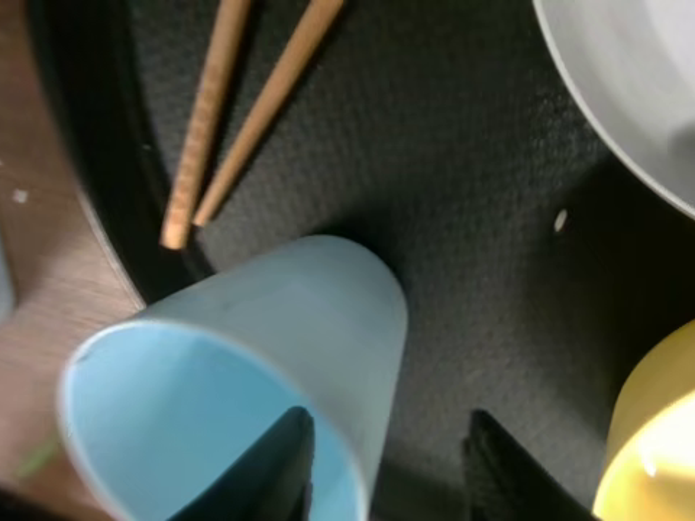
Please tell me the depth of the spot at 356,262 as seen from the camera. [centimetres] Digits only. 15.1
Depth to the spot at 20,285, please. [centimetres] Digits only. 24.9
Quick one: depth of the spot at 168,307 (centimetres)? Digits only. 10.0
